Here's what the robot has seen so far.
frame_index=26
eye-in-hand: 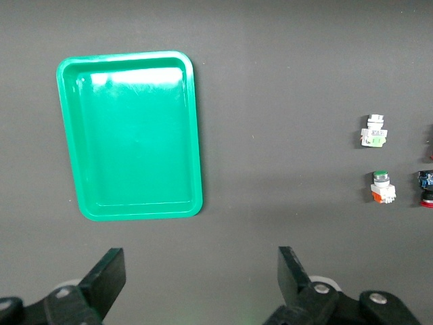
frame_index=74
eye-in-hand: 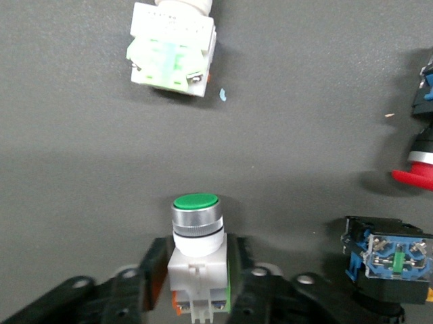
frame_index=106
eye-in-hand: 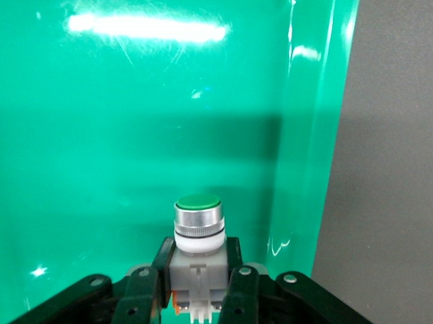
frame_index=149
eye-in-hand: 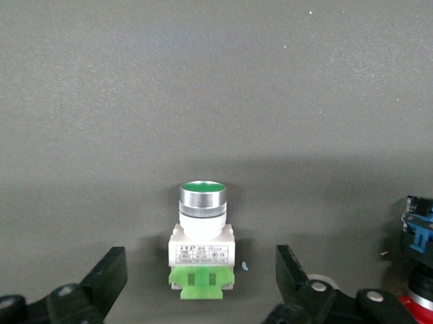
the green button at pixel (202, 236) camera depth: 147 millimetres.
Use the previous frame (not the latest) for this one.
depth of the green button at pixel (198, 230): 138 millimetres.
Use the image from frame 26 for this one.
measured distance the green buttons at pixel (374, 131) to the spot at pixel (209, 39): 370 millimetres.
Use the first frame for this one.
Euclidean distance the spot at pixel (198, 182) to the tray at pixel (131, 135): 171 millimetres.
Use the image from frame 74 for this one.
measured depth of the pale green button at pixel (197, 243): 135 millimetres.
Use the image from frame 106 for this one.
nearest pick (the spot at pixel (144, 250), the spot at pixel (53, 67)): The spot at pixel (53, 67).
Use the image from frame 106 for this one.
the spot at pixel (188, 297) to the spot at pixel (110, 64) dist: 143 millimetres.
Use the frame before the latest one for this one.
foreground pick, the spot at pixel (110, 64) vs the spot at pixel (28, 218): The spot at pixel (110, 64).
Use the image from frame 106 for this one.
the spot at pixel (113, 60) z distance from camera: 160 millimetres.
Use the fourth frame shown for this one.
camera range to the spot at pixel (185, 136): 164 millimetres.
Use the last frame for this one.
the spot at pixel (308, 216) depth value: 174 millimetres.
